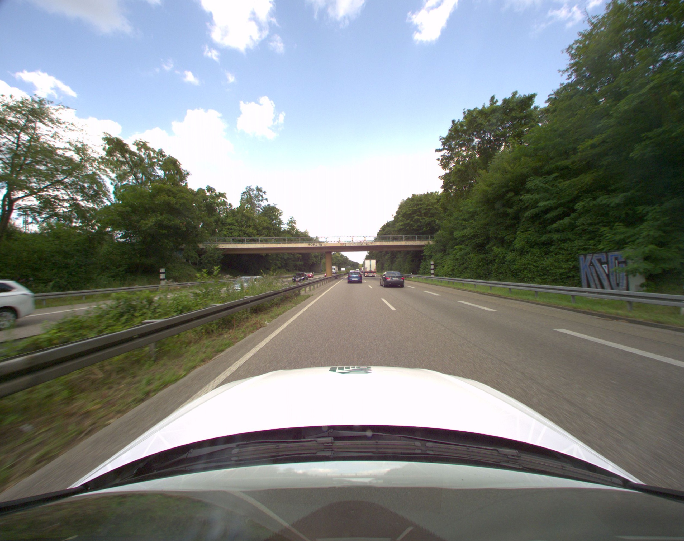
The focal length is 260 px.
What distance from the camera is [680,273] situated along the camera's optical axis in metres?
9.03

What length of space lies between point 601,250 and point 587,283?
1633mm

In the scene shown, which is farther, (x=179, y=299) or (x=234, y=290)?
(x=234, y=290)

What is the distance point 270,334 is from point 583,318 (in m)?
9.34

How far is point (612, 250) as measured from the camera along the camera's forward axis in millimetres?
11294

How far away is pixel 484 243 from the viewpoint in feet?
74.9

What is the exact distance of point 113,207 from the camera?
64.5 ft

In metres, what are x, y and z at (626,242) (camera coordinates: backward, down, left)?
(-10.99, -1.11, -12.00)

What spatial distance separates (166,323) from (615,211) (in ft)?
54.2

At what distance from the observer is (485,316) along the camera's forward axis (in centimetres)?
839

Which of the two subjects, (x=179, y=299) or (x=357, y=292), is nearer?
(x=179, y=299)

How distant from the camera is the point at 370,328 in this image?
22.1 feet

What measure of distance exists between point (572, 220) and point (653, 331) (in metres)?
9.48

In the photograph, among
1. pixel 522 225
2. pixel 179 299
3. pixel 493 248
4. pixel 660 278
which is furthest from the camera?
pixel 493 248

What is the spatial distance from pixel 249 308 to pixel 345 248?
1394 inches

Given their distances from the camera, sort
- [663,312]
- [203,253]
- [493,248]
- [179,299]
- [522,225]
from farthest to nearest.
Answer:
1. [203,253]
2. [493,248]
3. [522,225]
4. [663,312]
5. [179,299]

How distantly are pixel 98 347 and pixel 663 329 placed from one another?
38.0 feet

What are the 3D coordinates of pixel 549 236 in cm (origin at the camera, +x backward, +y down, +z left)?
(-1450, -179, -1149)

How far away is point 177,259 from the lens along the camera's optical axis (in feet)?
94.9

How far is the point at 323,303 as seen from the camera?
1188cm

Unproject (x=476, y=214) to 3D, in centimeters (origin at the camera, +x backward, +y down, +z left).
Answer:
(-2437, -515, -1240)

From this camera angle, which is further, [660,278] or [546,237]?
[546,237]

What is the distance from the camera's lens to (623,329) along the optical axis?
6.43 m
